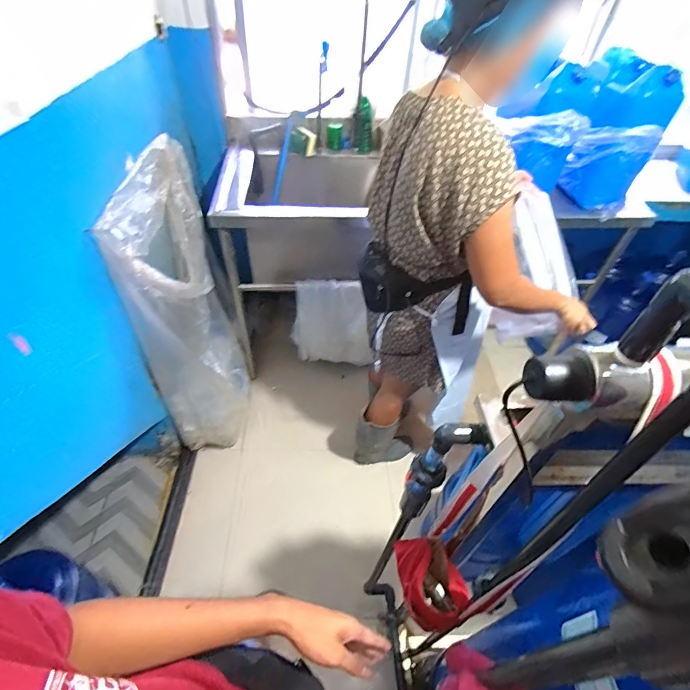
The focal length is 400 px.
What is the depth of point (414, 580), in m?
0.731
